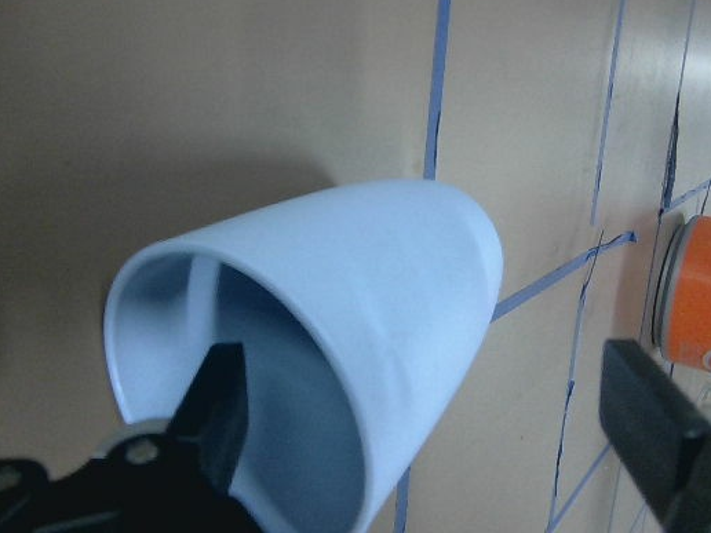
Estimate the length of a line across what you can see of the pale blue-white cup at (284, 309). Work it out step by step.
Real span ≈ 7.8 cm
Edges: (176, 237), (441, 413)
Apparent span = √((441 - 176)² + (413 - 237)²) = 318 px
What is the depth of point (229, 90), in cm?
18.3
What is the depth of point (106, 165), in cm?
15.6
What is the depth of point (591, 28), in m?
0.410
